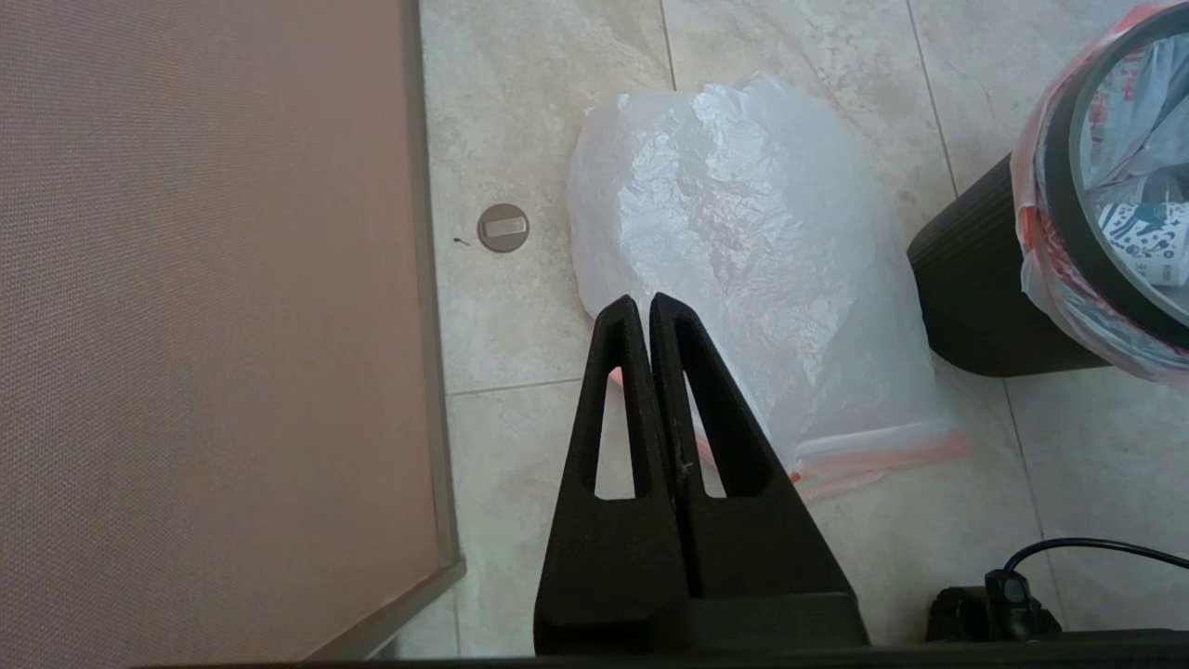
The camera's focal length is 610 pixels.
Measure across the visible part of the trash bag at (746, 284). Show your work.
Actual size ≈ 41.9 cm
Edge pixels: (687, 93), (812, 495)
Size in the image = √((812 - 687)² + (495 - 93)²) = 421 px
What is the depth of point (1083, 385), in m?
0.66
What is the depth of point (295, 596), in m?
0.34
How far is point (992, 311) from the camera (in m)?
0.55
